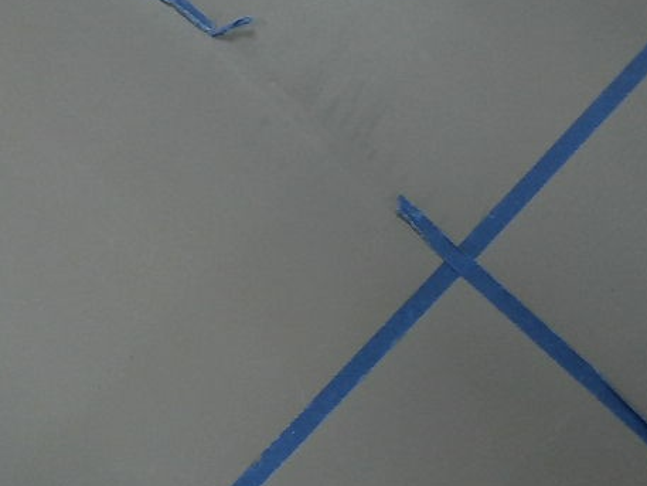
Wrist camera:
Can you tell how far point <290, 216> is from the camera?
Approximately 31.8 centimeters
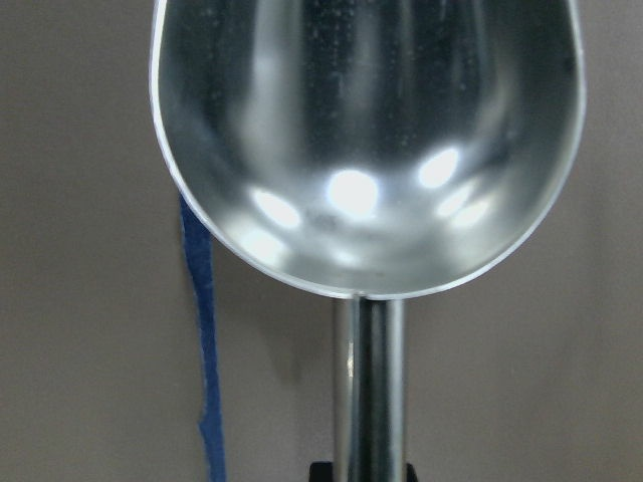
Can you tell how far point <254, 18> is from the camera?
Approximately 12.6 centimeters
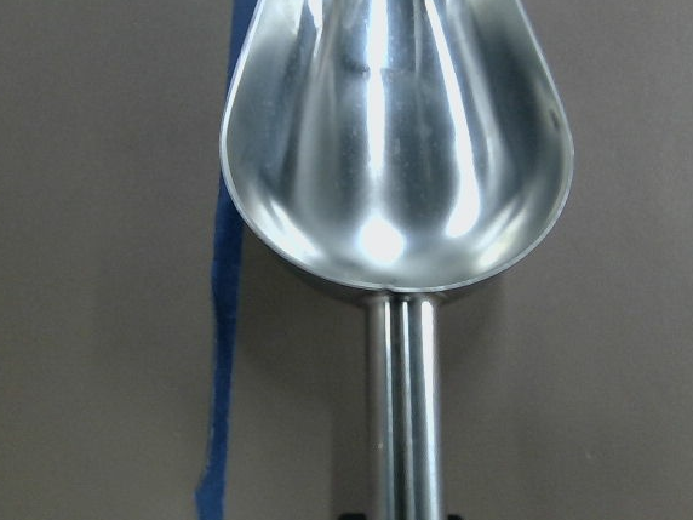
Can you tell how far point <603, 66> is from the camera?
Approximately 21.3 centimeters
